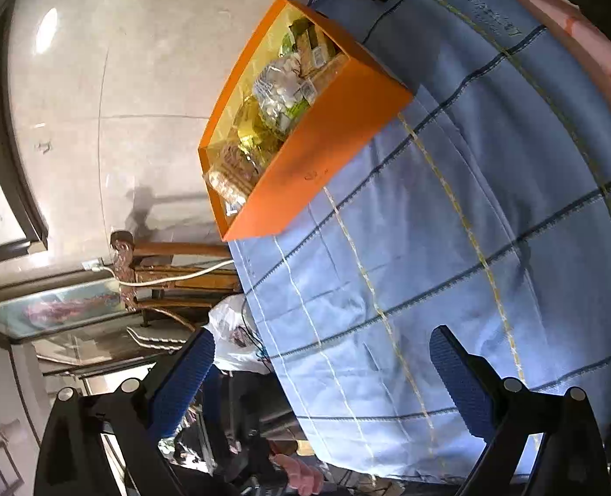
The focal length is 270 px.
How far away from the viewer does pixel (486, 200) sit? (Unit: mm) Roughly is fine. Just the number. 212
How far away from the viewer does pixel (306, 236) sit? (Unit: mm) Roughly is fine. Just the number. 418
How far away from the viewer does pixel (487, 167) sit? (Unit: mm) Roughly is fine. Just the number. 207
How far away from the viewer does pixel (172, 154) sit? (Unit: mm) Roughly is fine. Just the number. 552
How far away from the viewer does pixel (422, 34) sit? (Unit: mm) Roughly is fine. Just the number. 227
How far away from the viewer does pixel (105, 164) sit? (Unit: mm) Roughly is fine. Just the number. 472
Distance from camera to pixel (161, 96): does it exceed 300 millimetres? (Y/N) Y.
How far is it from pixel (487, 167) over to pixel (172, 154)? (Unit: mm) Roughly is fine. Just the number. 613
